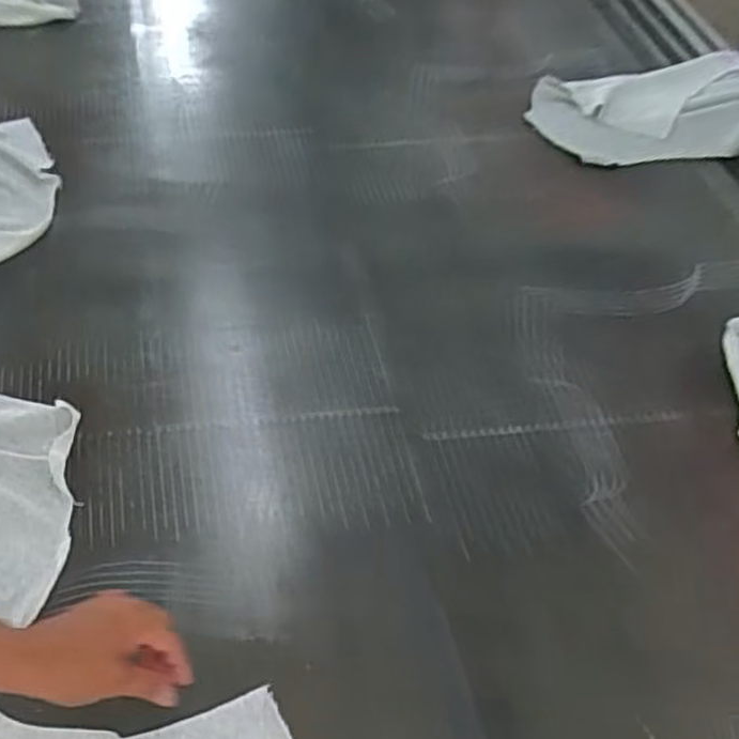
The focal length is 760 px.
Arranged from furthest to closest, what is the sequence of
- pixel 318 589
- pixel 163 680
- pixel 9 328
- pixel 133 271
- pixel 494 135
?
pixel 494 135, pixel 133 271, pixel 9 328, pixel 318 589, pixel 163 680

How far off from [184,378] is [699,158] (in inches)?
30.52

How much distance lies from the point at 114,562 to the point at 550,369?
0.509m

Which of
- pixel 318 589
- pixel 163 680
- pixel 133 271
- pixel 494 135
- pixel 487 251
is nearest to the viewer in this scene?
pixel 163 680

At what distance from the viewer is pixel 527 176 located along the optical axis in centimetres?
111.0

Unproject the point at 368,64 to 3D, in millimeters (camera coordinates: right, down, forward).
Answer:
(-19, -465, 1260)

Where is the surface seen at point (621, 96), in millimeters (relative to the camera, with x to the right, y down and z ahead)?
(342, -381, 1233)

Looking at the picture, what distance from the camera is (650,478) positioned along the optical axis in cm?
80.4

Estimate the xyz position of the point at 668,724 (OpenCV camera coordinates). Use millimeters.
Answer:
(235, 292, 639)

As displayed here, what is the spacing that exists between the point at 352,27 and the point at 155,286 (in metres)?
0.654

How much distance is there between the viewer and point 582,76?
1.262 meters

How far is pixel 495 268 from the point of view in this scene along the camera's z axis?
38.60 inches

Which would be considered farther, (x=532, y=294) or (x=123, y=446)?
(x=532, y=294)

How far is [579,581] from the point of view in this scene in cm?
71.0

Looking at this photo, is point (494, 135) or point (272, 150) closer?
point (272, 150)

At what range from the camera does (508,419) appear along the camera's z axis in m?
0.822

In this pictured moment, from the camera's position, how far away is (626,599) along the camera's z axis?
0.708 metres

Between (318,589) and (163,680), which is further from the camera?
(318,589)

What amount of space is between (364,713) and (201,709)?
132 millimetres

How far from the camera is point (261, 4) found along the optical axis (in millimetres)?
1392

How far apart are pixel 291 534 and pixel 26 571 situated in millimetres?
244

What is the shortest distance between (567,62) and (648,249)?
40.7 centimetres

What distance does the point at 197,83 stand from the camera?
3.816 feet
